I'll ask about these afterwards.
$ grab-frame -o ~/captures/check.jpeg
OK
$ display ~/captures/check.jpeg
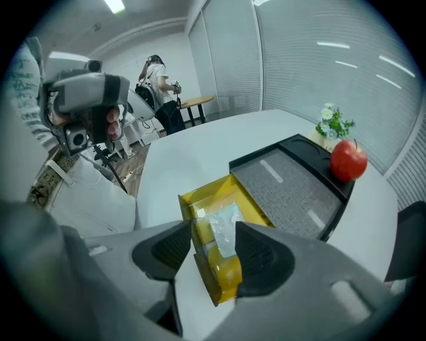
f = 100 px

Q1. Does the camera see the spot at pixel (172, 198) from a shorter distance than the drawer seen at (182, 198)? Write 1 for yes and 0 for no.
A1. 0

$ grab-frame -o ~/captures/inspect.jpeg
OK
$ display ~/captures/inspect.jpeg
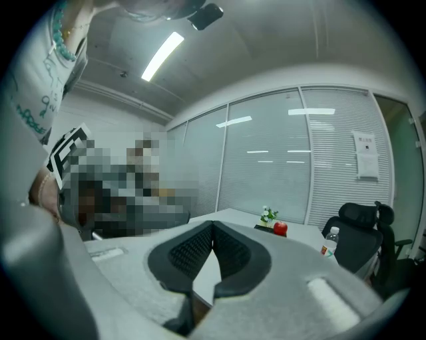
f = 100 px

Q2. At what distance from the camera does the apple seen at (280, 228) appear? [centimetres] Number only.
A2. 45.4

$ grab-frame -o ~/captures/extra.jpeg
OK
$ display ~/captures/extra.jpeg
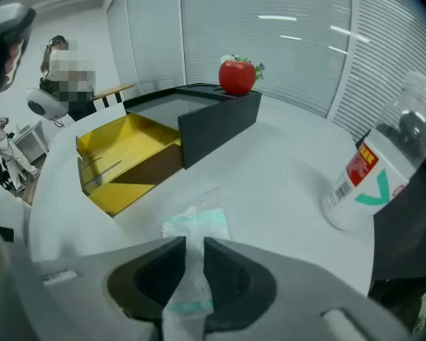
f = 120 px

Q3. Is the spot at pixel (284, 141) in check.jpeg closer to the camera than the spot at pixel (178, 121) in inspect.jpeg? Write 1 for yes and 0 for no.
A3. 1

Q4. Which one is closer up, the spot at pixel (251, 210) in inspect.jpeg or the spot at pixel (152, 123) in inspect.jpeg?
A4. spot at pixel (251, 210) in inspect.jpeg

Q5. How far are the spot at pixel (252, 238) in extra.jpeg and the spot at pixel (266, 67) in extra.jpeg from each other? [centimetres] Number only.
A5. 85.4

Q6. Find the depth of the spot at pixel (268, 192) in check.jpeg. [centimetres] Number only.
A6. 15.9

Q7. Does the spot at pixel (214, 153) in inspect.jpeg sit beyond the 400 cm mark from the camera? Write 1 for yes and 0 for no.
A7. 0

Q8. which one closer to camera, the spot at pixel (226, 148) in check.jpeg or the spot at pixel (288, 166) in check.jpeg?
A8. spot at pixel (288, 166) in check.jpeg

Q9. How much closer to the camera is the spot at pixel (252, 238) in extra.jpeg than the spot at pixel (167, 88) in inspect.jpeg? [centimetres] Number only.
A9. 233.2

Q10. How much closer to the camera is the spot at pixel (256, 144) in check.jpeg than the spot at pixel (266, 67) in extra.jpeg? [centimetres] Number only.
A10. 22.7

